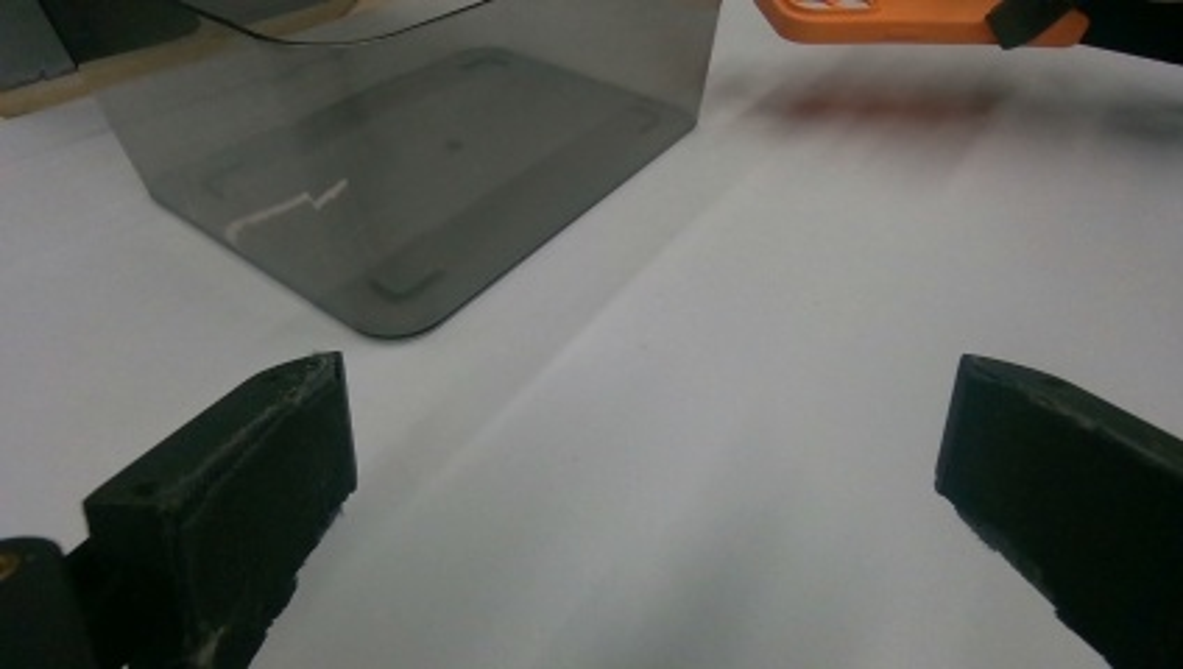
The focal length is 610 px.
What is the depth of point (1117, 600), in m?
0.07
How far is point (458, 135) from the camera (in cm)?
17.6
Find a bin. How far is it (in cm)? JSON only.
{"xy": [405, 168], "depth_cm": 16.8}
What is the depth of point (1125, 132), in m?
0.35
